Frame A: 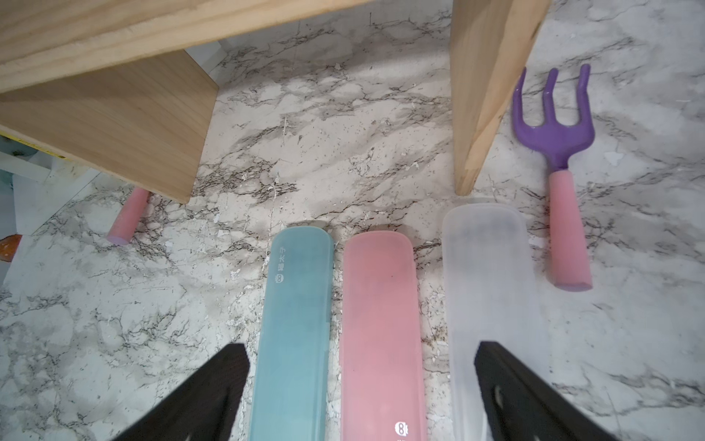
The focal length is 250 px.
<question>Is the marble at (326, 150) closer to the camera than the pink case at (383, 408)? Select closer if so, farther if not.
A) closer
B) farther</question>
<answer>B) farther</answer>
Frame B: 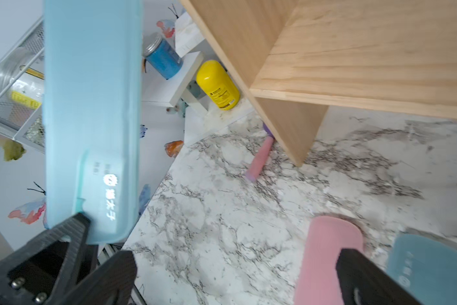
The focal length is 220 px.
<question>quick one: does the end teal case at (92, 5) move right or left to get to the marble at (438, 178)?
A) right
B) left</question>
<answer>A) right</answer>
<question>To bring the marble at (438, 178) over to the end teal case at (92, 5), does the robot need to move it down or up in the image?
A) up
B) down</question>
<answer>A) up</answer>
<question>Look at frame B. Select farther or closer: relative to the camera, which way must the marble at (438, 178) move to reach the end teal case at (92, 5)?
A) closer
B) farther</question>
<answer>A) closer</answer>
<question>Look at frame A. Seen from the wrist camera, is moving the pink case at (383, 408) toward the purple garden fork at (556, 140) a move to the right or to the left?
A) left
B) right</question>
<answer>B) right</answer>
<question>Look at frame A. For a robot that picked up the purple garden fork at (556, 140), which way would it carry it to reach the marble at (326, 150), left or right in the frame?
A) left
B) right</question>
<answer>A) left</answer>
